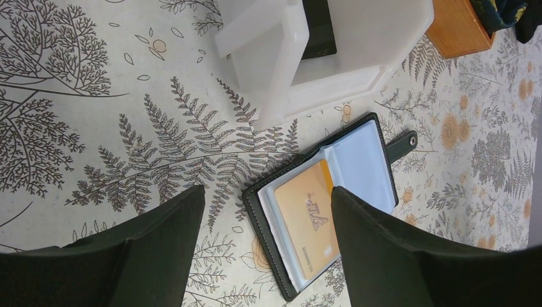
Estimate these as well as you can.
[request] which closer to fingertip, the orange-tan credit card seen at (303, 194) or the black card holder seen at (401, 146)
Answer in a sentence.
[reply] Looking at the orange-tan credit card and the black card holder, the one closer to the robot's fingers is the orange-tan credit card.
